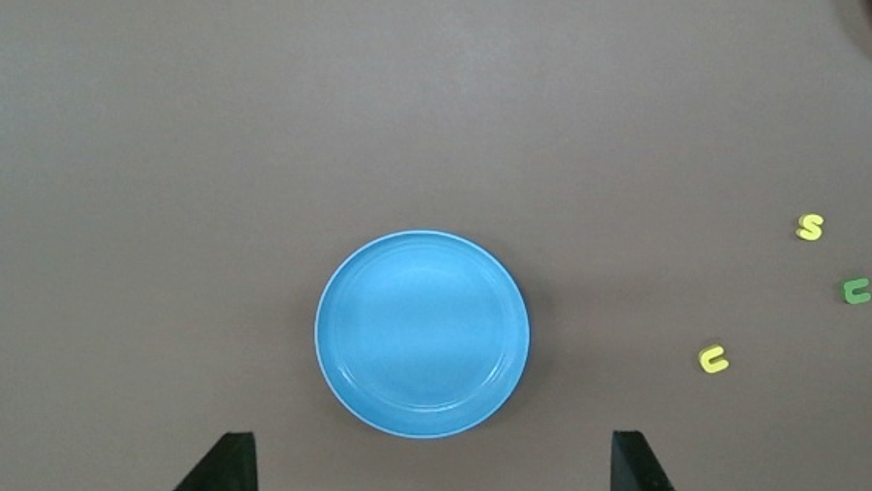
how much further does the gripper need to advance to be level with the blue plate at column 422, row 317
a. 1.35 m
b. 0.40 m
c. 0.74 m
d. 2.47 m
-> b
The blue plate left of the gripper?
a. No
b. Yes
-> b
